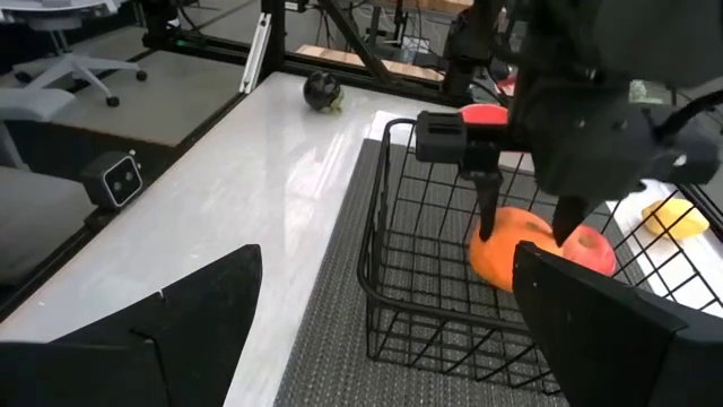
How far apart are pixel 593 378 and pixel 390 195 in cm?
39.5

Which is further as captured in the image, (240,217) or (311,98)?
(311,98)

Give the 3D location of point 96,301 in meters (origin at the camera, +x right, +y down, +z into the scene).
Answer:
(-0.225, 0.086, 0.310)

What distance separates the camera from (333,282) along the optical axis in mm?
355

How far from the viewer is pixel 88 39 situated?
2.872 meters

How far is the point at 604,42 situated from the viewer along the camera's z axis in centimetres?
13.8

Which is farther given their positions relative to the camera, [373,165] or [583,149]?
[373,165]

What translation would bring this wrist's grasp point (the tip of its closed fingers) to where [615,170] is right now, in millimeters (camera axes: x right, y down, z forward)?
(116, -33, 72)

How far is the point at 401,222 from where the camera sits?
0.431m

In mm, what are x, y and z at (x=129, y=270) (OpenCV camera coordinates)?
(-214, 66, 338)

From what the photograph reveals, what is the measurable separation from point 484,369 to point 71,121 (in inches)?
98.69

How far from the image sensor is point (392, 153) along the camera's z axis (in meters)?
0.543

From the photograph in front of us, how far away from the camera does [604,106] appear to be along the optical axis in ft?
0.607

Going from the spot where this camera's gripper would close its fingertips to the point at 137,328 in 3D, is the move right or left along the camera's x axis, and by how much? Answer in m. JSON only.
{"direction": "left", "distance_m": 0.047}

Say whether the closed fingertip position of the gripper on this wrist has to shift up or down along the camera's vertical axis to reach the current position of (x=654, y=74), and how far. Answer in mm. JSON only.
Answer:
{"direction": "up", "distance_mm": 67}

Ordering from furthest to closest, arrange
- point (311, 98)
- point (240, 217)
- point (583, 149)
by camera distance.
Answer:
1. point (311, 98)
2. point (240, 217)
3. point (583, 149)

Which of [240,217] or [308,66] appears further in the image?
[308,66]

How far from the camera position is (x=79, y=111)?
2.124 meters

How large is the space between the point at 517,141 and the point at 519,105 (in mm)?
23

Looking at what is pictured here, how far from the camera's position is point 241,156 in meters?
0.496

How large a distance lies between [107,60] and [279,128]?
2.698 meters

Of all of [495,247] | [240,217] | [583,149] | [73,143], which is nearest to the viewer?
[583,149]

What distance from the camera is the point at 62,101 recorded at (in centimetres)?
67.9

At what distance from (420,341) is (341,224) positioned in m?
0.158

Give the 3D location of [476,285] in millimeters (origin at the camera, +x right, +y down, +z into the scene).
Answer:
(118, 87, 372)

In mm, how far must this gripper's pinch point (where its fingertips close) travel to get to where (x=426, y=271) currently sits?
280

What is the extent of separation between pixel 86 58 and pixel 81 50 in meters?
0.510
